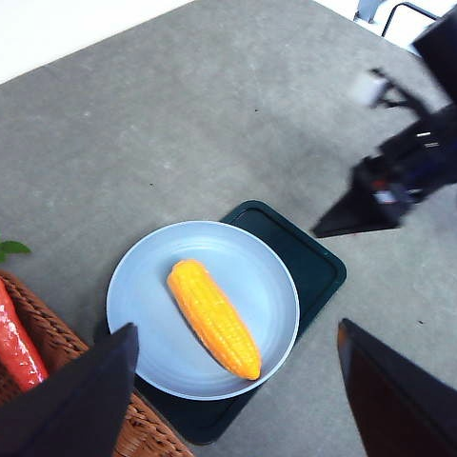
### To group a napkin with the brown wicker basket @ (144, 437), which side of the photo, left or right, should it be placed on?
left

### Suppose the right side of the image were blacked out. Would the part of the brown wicker basket @ (144, 437) be hidden?
no

